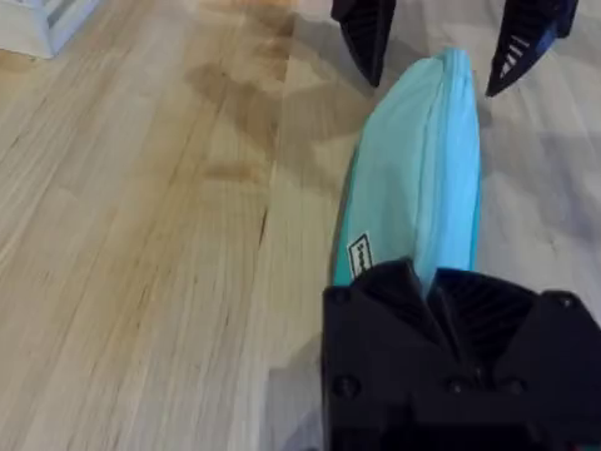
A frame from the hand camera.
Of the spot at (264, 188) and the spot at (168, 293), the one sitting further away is the spot at (264, 188).
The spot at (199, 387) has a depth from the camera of 23.7 centimetres.
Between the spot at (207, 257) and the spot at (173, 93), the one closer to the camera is the spot at (207, 257).
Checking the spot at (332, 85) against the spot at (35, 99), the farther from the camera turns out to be the spot at (332, 85).
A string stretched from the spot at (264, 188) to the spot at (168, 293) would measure 9.9 centimetres.
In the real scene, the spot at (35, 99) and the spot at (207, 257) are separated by 18.3 centimetres, point to point.
